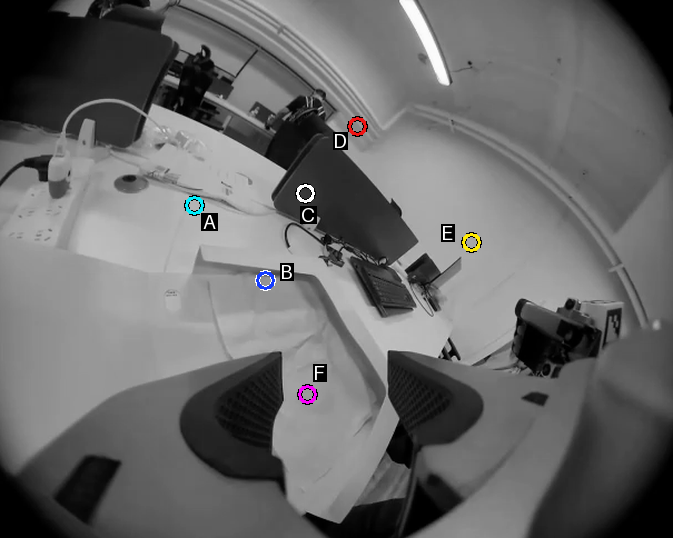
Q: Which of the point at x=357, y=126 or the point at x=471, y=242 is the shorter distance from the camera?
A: The point at x=471, y=242
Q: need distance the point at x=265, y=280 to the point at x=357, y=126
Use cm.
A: 401.1 cm
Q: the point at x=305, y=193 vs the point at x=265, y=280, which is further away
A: The point at x=305, y=193
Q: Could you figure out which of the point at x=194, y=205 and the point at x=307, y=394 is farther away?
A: The point at x=194, y=205
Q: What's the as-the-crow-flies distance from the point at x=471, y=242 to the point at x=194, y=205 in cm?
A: 256.9 cm
